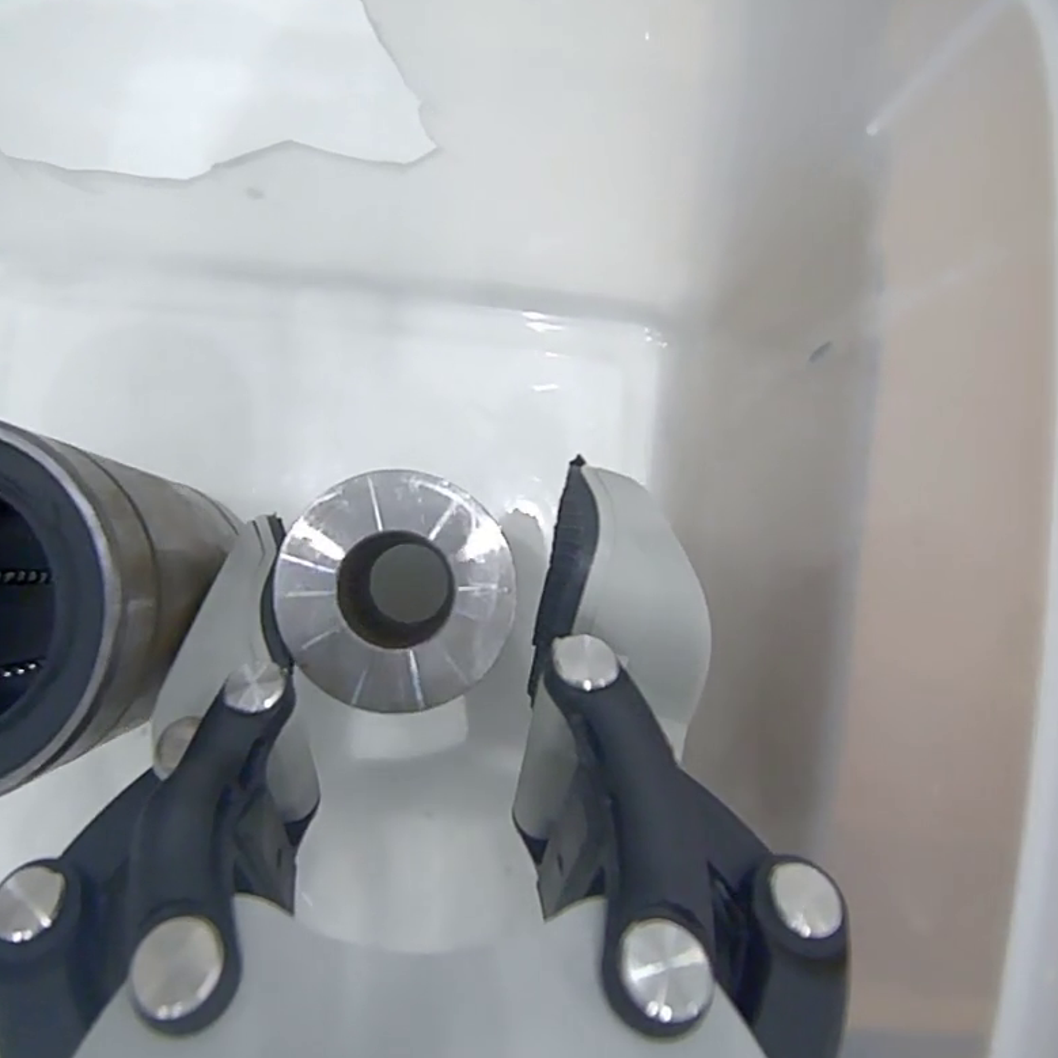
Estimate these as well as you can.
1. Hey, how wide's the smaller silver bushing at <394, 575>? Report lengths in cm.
About 3.7 cm.
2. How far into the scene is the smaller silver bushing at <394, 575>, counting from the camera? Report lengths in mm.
About 100 mm.
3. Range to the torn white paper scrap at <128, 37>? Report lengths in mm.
About 88 mm.
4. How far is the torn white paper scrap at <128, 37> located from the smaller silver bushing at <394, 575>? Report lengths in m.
About 0.086 m.
